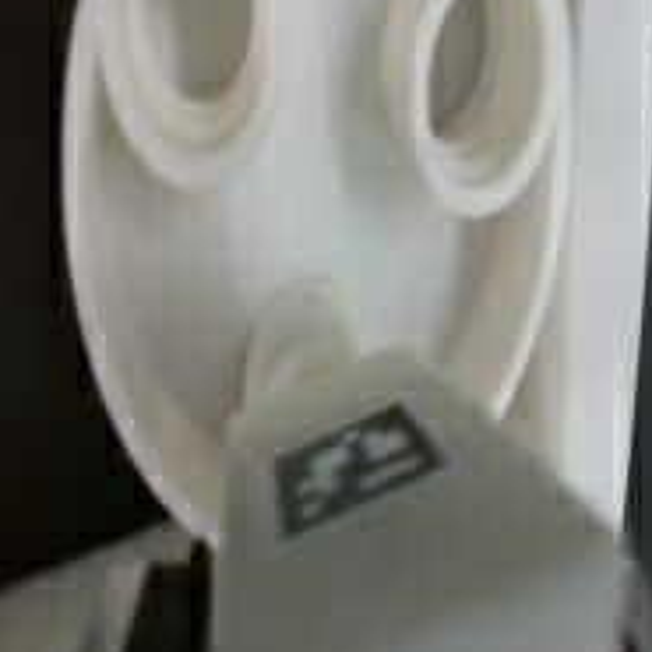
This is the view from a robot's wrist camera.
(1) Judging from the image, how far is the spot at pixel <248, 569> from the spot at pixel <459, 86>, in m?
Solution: 0.090 metres
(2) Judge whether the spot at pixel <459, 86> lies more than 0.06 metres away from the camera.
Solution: yes
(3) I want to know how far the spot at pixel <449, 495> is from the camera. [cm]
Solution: 6.3 centimetres
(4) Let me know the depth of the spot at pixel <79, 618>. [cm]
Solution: 13.9 centimetres
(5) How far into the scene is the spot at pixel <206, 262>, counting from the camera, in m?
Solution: 0.128 metres
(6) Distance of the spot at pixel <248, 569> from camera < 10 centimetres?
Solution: yes
